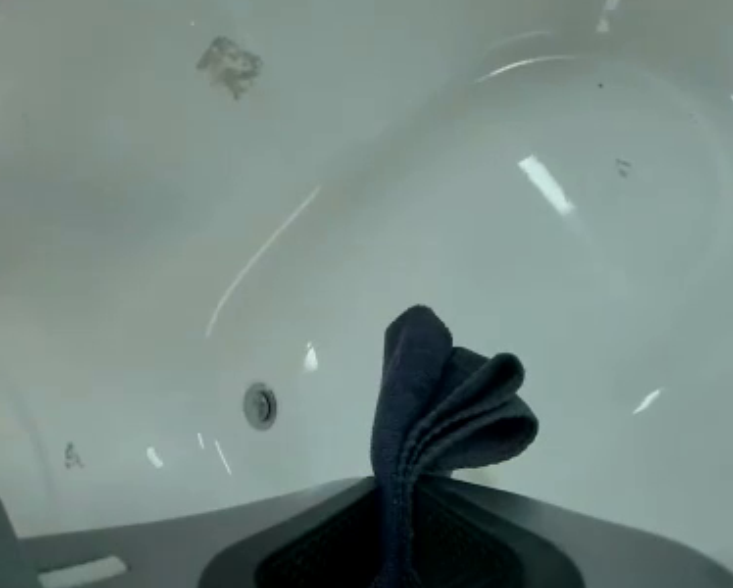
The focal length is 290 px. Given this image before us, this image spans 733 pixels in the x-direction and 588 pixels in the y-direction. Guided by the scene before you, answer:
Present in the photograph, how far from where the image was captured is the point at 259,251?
1.393ft

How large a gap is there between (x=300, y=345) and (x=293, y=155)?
244 millimetres

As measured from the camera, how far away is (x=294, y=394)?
15.21 inches

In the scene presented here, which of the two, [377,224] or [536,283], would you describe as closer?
[536,283]

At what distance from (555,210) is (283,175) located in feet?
1.044

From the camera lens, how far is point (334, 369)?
1.190 feet

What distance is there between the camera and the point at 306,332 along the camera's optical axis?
1.299ft

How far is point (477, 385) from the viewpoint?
0.324 feet

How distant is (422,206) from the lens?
345mm

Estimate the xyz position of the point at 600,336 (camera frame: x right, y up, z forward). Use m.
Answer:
(0.198, -0.031, 0.203)

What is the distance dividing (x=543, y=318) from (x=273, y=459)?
1.284 feet

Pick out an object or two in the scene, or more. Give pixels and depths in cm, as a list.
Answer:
- dark blue cloth (441, 402): 9.8 cm
- round drain (261, 406): 40.7 cm

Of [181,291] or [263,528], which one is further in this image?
[181,291]

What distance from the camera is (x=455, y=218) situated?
0.316 m

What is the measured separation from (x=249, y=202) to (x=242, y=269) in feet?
0.329

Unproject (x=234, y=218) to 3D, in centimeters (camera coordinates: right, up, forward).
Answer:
(-17.8, 10.3, 38.8)

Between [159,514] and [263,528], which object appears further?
[159,514]

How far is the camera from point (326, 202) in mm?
404
